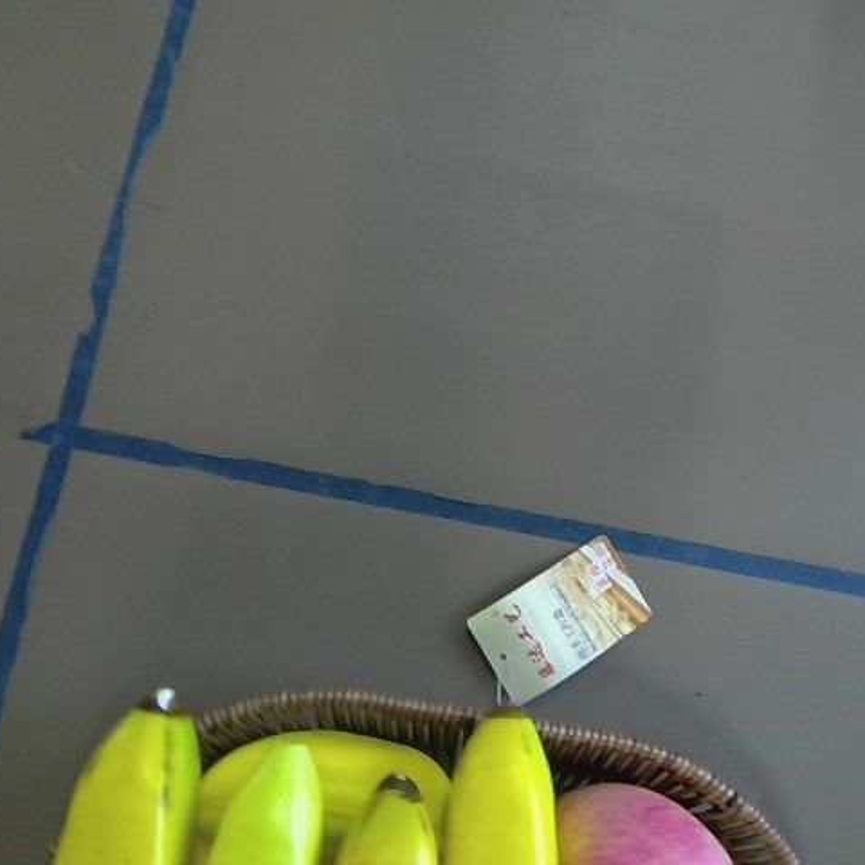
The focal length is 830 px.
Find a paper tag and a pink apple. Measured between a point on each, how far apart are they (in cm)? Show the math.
Paper tag: pixel (563, 617), depth ~ 36.1 cm
Pink apple: pixel (611, 824), depth ~ 29.2 cm
Difference in the image plane ~ 6.0 cm
Depth difference = 36.1 - 29.2 = 6.9 cm
Total distance = sqrt(difference in the image plane**2 + depth difference**2) = sqrt(6.0**2 + 6.9**2) = 9.1 cm
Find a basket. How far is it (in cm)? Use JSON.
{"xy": [582, 755], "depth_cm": 32.3}
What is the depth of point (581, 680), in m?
0.366
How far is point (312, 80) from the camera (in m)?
0.389
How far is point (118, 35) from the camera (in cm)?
38.4
